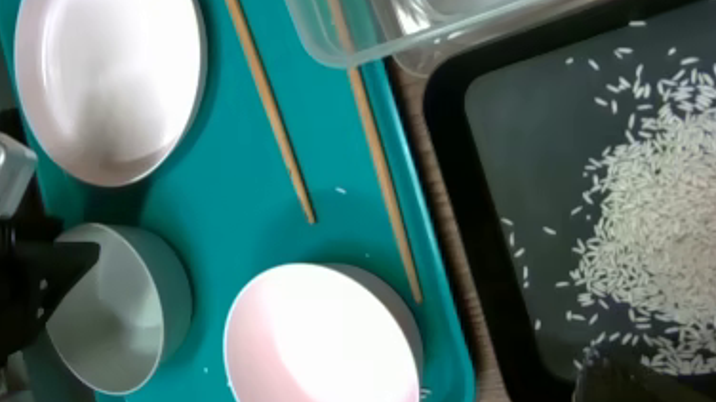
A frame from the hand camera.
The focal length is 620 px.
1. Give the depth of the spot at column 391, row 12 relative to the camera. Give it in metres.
roughly 0.341 m
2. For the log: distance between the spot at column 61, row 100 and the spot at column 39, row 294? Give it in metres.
roughly 0.172 m
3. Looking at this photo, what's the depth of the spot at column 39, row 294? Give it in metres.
roughly 0.351 m
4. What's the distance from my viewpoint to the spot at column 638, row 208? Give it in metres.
roughly 0.314 m
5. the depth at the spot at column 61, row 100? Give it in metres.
roughly 0.451 m
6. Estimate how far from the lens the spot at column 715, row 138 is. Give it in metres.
roughly 0.297 m
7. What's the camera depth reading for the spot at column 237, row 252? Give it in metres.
roughly 0.413 m
